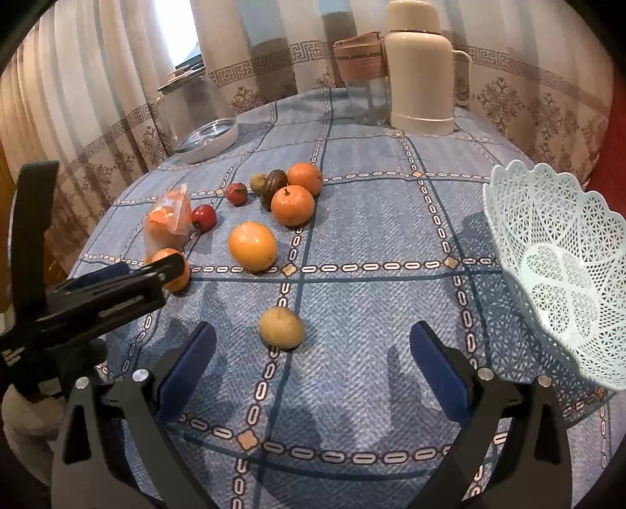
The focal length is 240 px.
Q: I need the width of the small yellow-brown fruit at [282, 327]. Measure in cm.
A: 3.0 centimetres
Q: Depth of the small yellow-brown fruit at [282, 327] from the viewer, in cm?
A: 13.7 centimetres
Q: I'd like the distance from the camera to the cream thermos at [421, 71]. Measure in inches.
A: 10.2 inches
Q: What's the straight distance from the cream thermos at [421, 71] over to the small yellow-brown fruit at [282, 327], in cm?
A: 39.6 centimetres
